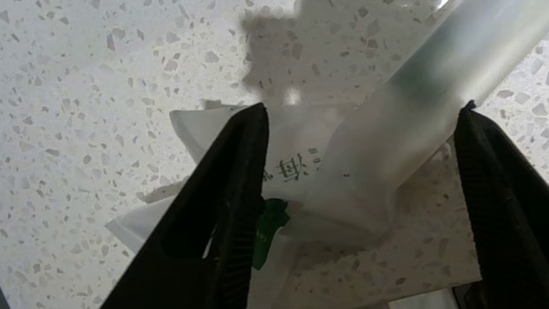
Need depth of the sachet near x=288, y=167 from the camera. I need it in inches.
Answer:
Approximately 5.8 in.
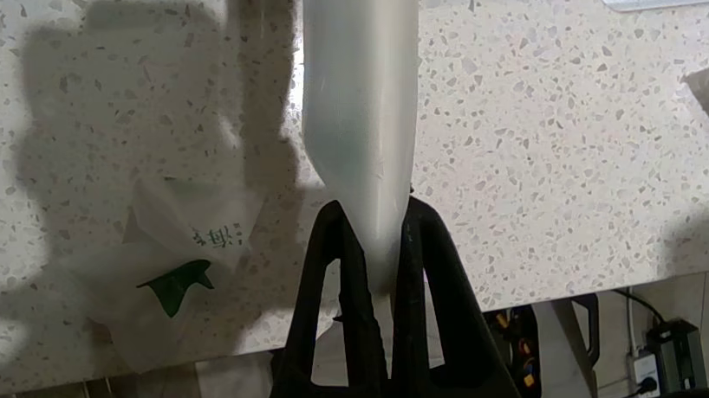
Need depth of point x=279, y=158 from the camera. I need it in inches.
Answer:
Approximately 9.4 in.
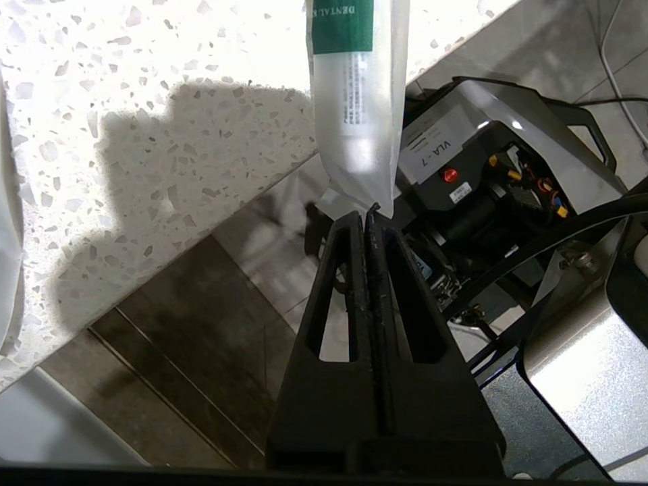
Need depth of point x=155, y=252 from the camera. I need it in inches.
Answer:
Approximately 5.9 in.
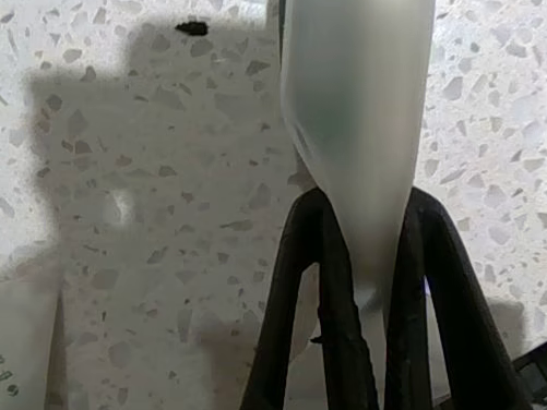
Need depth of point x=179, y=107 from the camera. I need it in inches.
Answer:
Approximately 6.1 in.
